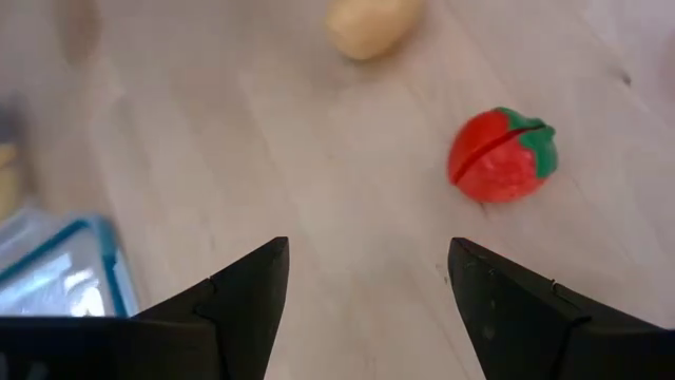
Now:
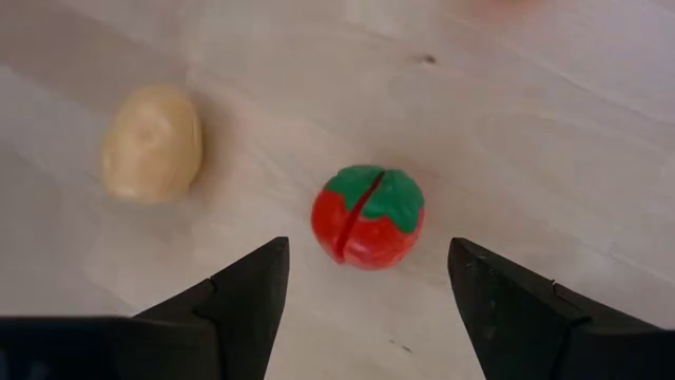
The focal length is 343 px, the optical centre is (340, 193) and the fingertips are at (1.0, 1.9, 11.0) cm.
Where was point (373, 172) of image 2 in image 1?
[536, 121]
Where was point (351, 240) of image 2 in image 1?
[487, 157]
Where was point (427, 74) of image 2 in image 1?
[615, 90]
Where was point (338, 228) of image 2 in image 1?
[482, 143]
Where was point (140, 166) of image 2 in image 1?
[361, 17]
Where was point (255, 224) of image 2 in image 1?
[397, 119]
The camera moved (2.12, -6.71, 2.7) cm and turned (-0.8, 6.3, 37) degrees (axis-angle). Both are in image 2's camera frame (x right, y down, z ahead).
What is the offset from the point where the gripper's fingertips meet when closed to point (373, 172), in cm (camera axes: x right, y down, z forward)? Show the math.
Match in image 1: (536, 121)
Lens distortion: small
Corrected for the turn = (536, 121) rotated by (0.8, -6.3, -37) degrees = (413, 31)
Parallax in y = 31 - 172 = -141 px
Pixels from centre = 31 - 193 = -162 px
Depth = (focal length * move down - pixels from centre * move ahead) / parallax = (343 * (-6.71) - (-162) * 2.7) / (-141) = (-2301.53 - (-437.4)) / (-141) = -1864.13 / (-141) = 13.2 cm
Right of the camera = (x - centre x) * depth / focal length = (373 - 340) * 13.2 / 343 = 1.3 cm
Down from the camera = (y - centre y) * depth / focal length = (172 - 193) * 13.2 / 343 = -0.8 cm
From the fingertips = (right, down, depth) - fingertips = (1.3, -0.8, 13.2) - (1.0, 1.9, 11.0) = (0.3, -2.7, 2.2) cm
Would closing now pinch that exact spot? no
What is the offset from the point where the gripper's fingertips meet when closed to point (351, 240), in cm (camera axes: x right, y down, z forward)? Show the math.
Match in image 1: (487, 157)
Lens distortion: small
Corrected for the turn = (487, 157) rotated by (0.8, -6.3, -37) degrees = (397, 86)
Parallax in y = 86 - 240 = -154 px
Pixels from centre = 86 - 193 = -107 px
Depth = (focal length * move down - pixels from centre * move ahead) / parallax = (343 * (-6.71) - (-107) * 2.7) / (-154) = (-2301.53 - (-288.9)) / (-154) = -2012.63 / (-154) = 13.1 cm
Right of the camera = (x - centre x) * depth / focal length = (351 - 340) * 13.1 / 343 = 0.4 cm
Down from the camera = (y - centre y) * depth / focal length = (240 - 193) * 13.1 / 343 = 1.8 cm
From the fingertips = (right, down, depth) - fingertips = (0.4, 1.8, 13.1) - (1.0, 1.9, 11.0) = (-0.6, -0.1, 2.1) cm
Would closing now pinch that exact spot? no
